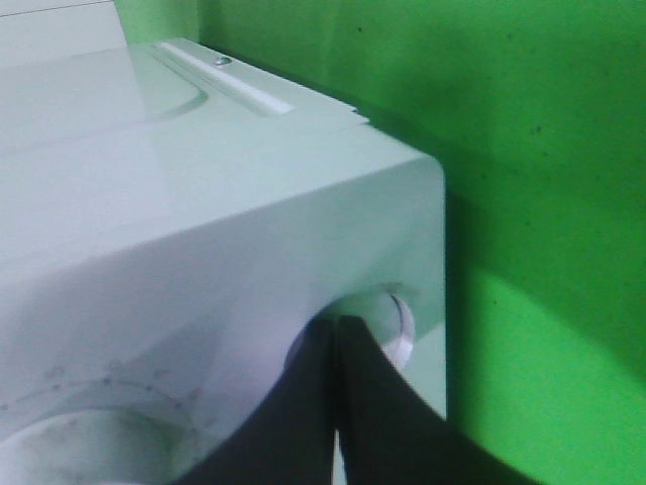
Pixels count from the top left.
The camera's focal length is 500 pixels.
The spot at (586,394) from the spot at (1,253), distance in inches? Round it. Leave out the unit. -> 5
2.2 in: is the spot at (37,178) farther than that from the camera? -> yes
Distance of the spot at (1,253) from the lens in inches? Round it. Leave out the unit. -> 3
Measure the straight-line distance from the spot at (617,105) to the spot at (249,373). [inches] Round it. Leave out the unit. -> 3
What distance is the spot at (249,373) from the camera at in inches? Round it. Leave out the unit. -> 4
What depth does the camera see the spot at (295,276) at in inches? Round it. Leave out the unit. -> 4
